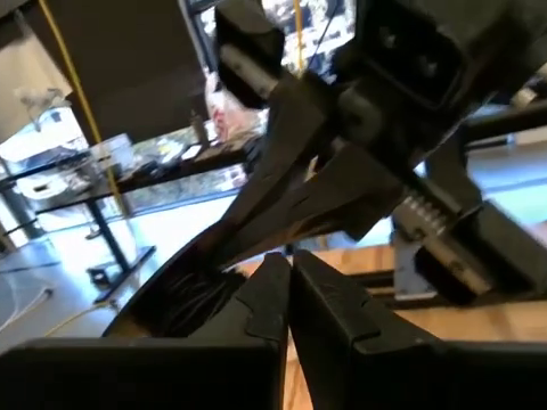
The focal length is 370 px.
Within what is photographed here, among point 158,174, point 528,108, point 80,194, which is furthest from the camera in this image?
point 80,194

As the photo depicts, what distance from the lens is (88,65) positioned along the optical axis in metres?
3.160

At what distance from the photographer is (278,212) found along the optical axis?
15.3cm

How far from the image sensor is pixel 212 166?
1.836 m

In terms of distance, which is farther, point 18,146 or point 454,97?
point 18,146

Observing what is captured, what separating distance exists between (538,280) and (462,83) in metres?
0.075

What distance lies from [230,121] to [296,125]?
187.7 cm

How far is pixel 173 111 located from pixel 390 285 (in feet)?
9.929

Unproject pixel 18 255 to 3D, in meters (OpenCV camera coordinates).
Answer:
(-2.843, 0.566, 3.885)

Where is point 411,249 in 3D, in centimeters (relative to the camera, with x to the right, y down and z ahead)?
(22.1, 7.2, 60.5)

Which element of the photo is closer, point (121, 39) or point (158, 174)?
point (158, 174)

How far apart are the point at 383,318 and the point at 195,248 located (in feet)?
0.302

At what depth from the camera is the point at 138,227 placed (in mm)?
3607

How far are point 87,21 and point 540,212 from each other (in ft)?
11.608

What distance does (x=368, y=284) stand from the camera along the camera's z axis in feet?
1.880

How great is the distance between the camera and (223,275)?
15.1cm

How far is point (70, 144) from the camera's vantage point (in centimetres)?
340.6

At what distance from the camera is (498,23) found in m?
0.117

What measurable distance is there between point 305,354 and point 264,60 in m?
0.156

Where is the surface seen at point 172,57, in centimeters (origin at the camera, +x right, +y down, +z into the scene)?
(-86.4, -125.8, 308.9)

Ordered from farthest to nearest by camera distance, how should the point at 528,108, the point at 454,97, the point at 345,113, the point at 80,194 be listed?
the point at 80,194 → the point at 528,108 → the point at 345,113 → the point at 454,97

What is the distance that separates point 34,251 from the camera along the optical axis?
12.619ft
